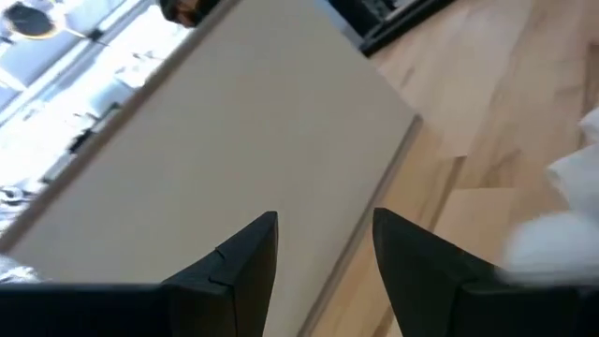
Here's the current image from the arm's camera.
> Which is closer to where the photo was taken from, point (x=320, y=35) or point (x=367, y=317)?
point (x=367, y=317)
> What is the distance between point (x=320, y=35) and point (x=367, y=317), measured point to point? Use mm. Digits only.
229
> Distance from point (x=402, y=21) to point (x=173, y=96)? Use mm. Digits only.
450
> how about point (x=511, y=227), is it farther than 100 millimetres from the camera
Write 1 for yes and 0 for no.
1
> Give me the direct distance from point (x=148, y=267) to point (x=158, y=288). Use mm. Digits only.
200
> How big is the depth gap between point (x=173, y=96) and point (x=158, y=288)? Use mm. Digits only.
181
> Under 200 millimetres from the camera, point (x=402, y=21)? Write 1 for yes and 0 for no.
0
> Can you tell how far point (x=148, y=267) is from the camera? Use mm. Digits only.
206
